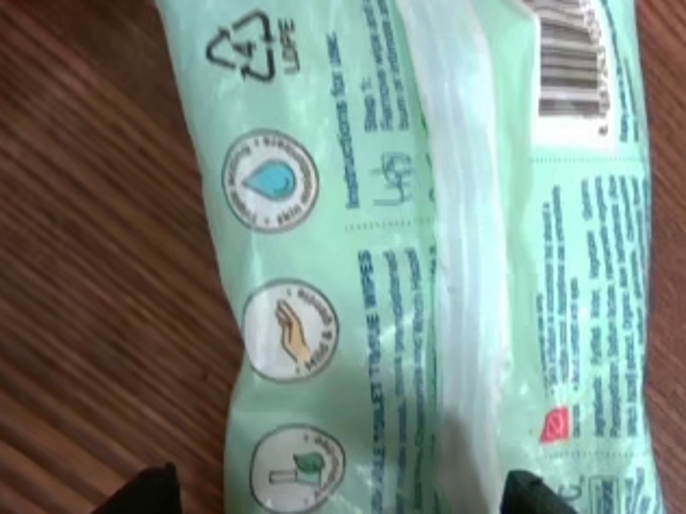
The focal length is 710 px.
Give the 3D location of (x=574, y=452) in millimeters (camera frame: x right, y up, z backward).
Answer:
(34, -29, -104)

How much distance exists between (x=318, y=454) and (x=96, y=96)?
0.213ft

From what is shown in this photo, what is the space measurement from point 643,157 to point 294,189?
0.058 metres

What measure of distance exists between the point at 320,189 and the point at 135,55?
0.044 m

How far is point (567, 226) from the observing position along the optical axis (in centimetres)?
10.3

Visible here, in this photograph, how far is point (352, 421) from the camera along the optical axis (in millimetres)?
92

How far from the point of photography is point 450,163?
0.303 ft

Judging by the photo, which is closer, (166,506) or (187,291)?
(166,506)

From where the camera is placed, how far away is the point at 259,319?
0.091 m

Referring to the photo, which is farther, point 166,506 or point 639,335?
point 639,335

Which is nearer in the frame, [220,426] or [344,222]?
[344,222]

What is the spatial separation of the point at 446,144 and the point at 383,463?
42 millimetres

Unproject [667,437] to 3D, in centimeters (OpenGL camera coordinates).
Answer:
(6.5, -3.6, -14.2)

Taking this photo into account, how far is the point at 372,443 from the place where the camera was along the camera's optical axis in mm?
92

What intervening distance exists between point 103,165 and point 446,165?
0.055 meters

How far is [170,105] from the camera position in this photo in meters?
0.113

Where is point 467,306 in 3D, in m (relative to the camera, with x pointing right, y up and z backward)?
(0.017, -0.007, -0.094)

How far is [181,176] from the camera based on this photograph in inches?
4.49

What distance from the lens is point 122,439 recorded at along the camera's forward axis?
0.112 meters

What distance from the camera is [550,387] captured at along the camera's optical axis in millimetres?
101
